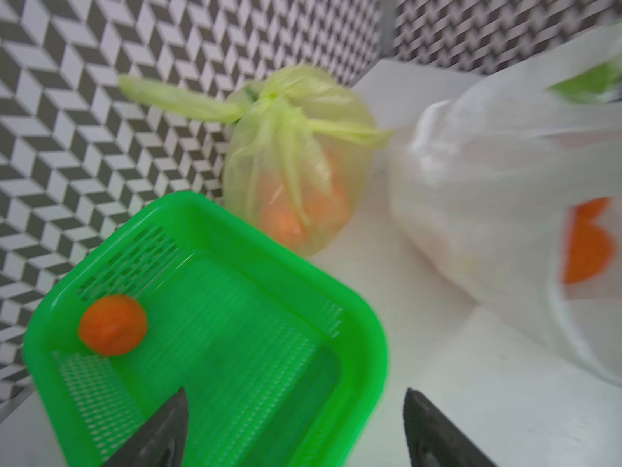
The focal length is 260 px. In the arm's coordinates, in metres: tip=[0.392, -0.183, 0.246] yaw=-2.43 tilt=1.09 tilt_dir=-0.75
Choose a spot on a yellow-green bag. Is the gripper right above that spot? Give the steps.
Yellow-green bag: pixel (306, 140)
Spot straight below the gripper: (326, 426)
Error right in the image ≈ 0.014 m (measured parallel to the ground, though from here the point appears left of the landing spot)
Error up in the image ≈ 0.252 m
Image right, in the arm's axes = (cos(yaw), sin(yaw)) = (cos(-2.43), sin(-2.43)) = (-0.757, -0.653)
Image up, in the arm's axes = (-sin(yaw), cos(yaw)) = (0.653, -0.757)
Move = error right × image right + error up × image up = 0.014 × (-0.757, -0.653) + 0.252 × (0.653, -0.757) = (0.154, -0.200) m
Goal = tip + move = (0.392, -0.183) + (0.154, -0.200) = (0.546, -0.383) m
Length of the move = √(0.154² + (-0.200)²) = 0.252 m
Lined up (within 0.02 m)? 0.252 ≥ 0.02, so no
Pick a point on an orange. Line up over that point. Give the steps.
Orange: pixel (111, 331)
Spot straight below the gripper: (326, 426)
Error right in the image ≈ -0.249 m
Error up in the image ≈ 0.093 m
Image right, in the arm's axes = (cos(yaw), sin(yaw)) = (cos(-2.43), sin(-2.43)) = (-0.757, -0.653)
Image up, in the arm's axes = (-sin(yaw), cos(yaw)) = (0.653, -0.757)
Move = error right × image right + error up × image up = -0.249 × (-0.757, -0.653) + 0.093 × (0.653, -0.757) = (0.249, 0.092) m
Goal = tip + move = (0.392, -0.183) + (0.249, 0.092) = (0.641, -0.091) m
Length of the move = √(0.249² + 0.092²) = 0.265 m
Already lined up (within 0.02 m)? 0.265 ≥ 0.02, so no
